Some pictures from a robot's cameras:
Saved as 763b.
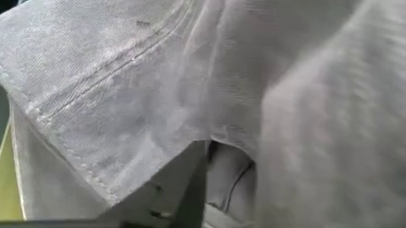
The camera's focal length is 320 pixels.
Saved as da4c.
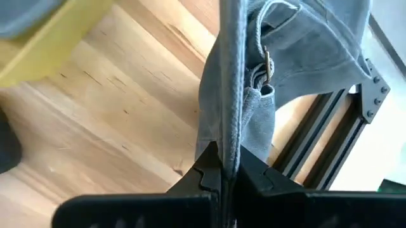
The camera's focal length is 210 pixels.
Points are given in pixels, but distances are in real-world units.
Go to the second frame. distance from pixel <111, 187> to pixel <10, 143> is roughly 3.2 inches
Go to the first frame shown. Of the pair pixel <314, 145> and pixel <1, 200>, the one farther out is pixel <1, 200>.
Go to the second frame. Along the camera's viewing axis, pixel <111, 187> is 7.1 inches out.
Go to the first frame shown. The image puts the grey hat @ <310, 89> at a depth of 3.5 inches.
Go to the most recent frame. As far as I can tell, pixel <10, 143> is 6.0 inches from the camera.
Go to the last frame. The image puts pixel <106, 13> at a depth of 6.9 inches.
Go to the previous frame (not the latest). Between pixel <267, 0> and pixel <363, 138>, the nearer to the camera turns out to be pixel <363, 138>.
